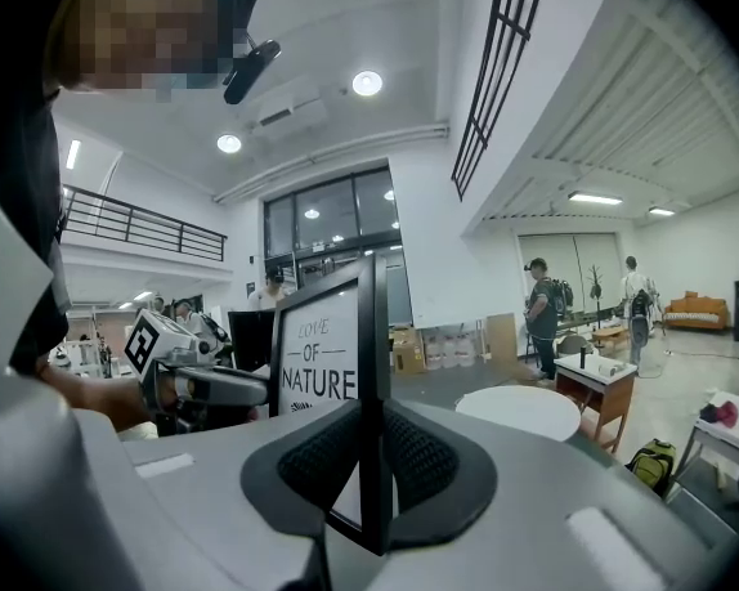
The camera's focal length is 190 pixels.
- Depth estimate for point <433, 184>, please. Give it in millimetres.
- about 3792 mm
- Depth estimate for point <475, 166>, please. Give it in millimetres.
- about 2546 mm
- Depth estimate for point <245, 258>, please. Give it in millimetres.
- about 4642 mm
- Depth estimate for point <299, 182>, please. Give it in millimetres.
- about 4436 mm
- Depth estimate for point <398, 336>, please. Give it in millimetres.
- about 3452 mm
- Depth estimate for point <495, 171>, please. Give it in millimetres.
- about 1810 mm
